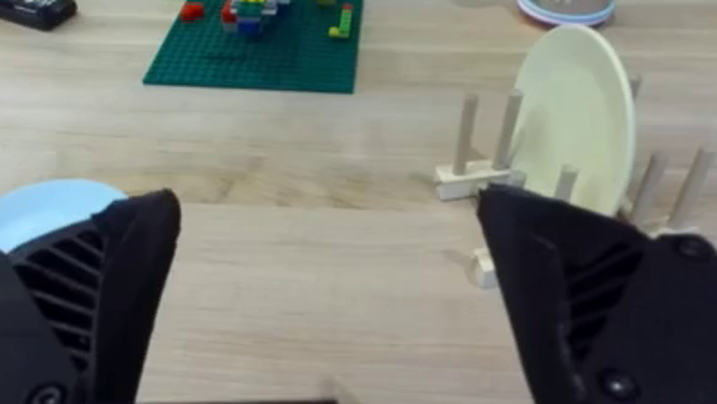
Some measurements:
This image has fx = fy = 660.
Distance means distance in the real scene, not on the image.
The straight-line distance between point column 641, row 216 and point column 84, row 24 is 46.1 centimetres.
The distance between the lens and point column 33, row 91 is 48.1 centimetres.
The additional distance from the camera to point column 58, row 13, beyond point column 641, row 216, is 15.6 centimetres.
